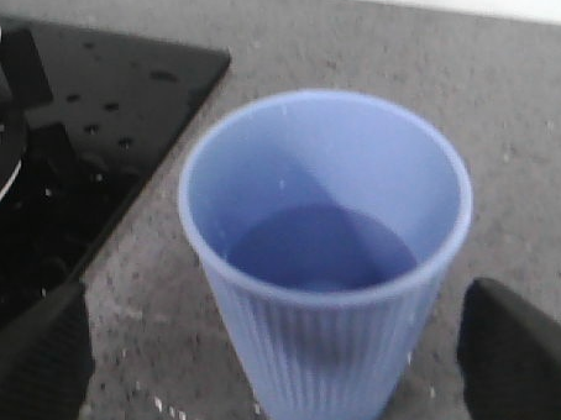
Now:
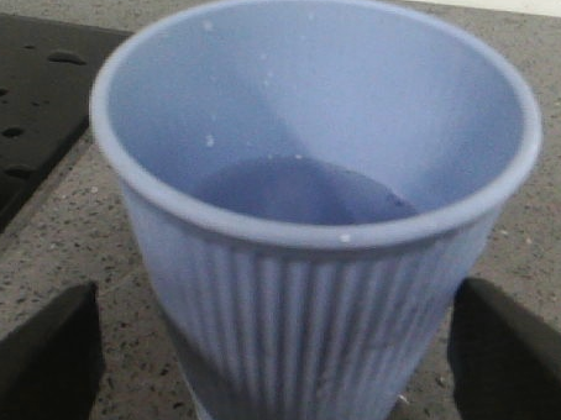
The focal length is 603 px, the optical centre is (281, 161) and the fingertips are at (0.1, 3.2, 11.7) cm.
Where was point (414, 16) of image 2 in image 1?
[403, 115]
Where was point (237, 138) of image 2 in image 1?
[285, 191]
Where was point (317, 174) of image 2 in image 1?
[343, 219]
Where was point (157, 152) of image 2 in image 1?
[225, 205]
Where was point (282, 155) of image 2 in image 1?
[318, 202]
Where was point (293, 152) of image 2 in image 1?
[326, 201]
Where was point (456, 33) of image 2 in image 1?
[427, 131]
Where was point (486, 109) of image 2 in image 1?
[443, 184]
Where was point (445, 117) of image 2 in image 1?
[421, 187]
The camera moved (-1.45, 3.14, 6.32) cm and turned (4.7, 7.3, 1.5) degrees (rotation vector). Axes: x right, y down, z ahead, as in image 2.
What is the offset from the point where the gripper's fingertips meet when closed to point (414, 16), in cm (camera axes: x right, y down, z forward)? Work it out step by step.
Match in image 1: (403, 115)
Lens distortion: small
Without the rotation = (403, 115) rotated by (-4.7, -7.3, -1.5) degrees = (324, 163)
Shift in y = 163 − 16 = 147 px
Pixels from centre = 163 − 161 = 2 px
Depth = (focal length × move down − pixels from centre × move ahead) / shift = (603 × 3.14 − 2 × 6.32) / 147 = (1893.42 − 12.64) / 147 = 1880.78 / 147 = 12.8 cm
Right of the camera = (x − centre x) × depth / focal length = (414 − 281) × 12.8 / 603 = 2.8 cm
Down from the camera = (y − centre y) × depth / focal length = (16 − 161) × 12.8 / 603 = -3.1 cm
Offset = (right, down, depth) − fingertips = (2.8, -3.1, 12.8) − (0.1, 3.2, 11.7) = (2.7, -6.3, 1.1) cm
Between the fingers? no
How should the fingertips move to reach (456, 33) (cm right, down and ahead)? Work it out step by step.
Match in image 1: (427, 131)
Lens distortion: small
Without the rotation = (427, 131) rotated by (-4.7, -7.3, -1.5) degrees = (347, 178)
Shift in y = 178 − 33 = 145 px
Pixels from centre = 178 − 161 = 17 px
Depth = (focal length × move down − pixels from centre × move ahead) / shift = (603 × 3.14 − 17 × 6.32) / 145 = (1893.42 − 107.44) / 145 = 1785.98 / 145 = 12.3 cm
Right of the camera = (x − centre x) × depth / focal length = (456 − 281) × 12.3 / 603 = 3.6 cm
Down from the camera = (y − centre y) × depth / focal length = (33 − 161) × 12.3 / 603 = -2.6 cm
Offset = (right, down, depth) − fingertips = (3.6, -2.6, 12.3) − (0.1, 3.2, 11.7) = (3.5, -5.8, 0.6) cm
Between the fingers? no
